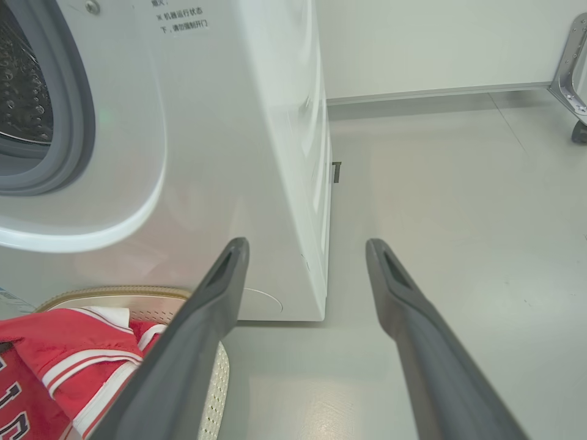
In terms of distance from the camera, does the spot at pixel (221, 73) exceed the spot at pixel (290, 327)? True or false? False.
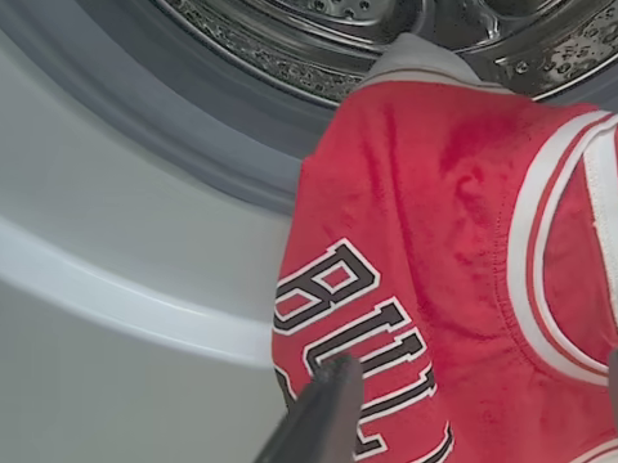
In terms of distance from the camera, does the spot at pixel (113, 412) exceed the spot at pixel (565, 131)? True or false? True.
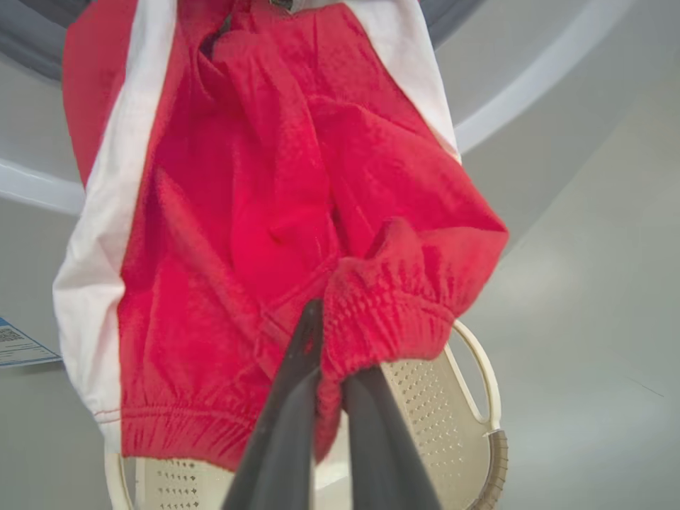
In terms of distance from the camera, does the spot at pixel (282, 23) exceed the spot at pixel (616, 71)? True or false? False.
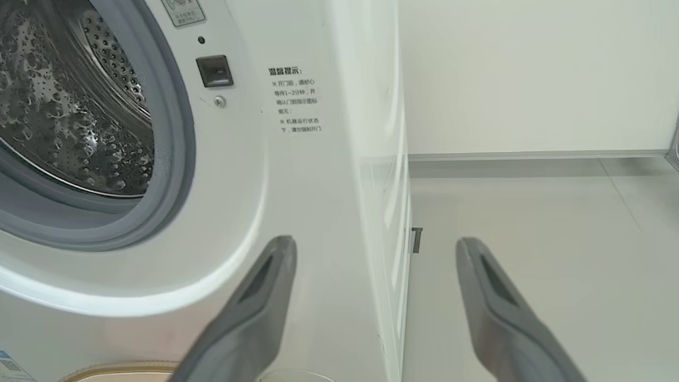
In terms of distance from the camera, does the spot at pixel (578, 294) exceed the spot at pixel (290, 219)? True or false? True.
